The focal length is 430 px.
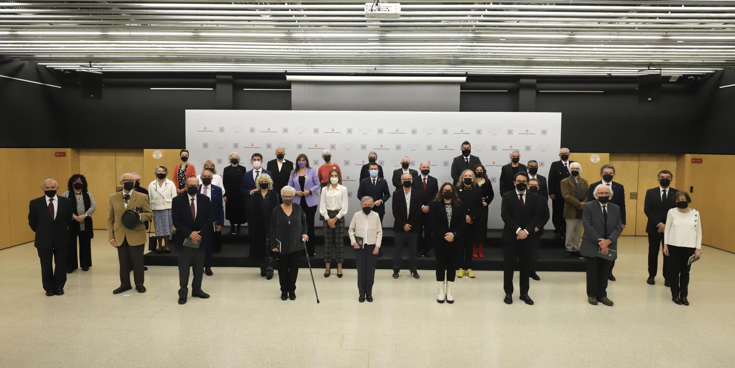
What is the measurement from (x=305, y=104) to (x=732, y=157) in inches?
370

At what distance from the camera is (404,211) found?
6352mm

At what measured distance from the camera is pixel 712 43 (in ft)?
23.5

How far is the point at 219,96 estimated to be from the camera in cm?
1055

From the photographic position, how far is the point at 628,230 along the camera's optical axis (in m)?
10.9

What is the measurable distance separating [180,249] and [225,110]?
4.67 meters

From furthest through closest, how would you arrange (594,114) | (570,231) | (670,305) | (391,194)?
(594,114) → (391,194) → (570,231) → (670,305)

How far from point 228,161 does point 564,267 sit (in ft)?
23.2

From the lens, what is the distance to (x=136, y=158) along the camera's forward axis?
35.9 ft

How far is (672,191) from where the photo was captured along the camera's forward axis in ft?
20.4

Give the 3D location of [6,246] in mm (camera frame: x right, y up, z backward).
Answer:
(-7447, -1285, -8773)

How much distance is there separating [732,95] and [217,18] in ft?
35.4

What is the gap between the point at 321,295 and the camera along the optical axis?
5.88m

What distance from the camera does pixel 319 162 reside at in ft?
30.5

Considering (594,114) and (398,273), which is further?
(594,114)

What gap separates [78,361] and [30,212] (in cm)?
278

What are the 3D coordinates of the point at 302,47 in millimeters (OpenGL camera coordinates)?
(-1207, 2526, -7871)

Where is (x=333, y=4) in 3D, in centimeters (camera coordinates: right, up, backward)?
(-46, 241, -571)

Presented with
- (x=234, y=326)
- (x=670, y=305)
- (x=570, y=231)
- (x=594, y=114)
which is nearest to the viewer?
(x=234, y=326)

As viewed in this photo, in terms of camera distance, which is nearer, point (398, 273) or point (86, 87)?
point (398, 273)

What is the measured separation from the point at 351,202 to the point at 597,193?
16.2 feet

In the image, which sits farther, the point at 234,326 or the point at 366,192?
the point at 366,192

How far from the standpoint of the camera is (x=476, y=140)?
916 centimetres
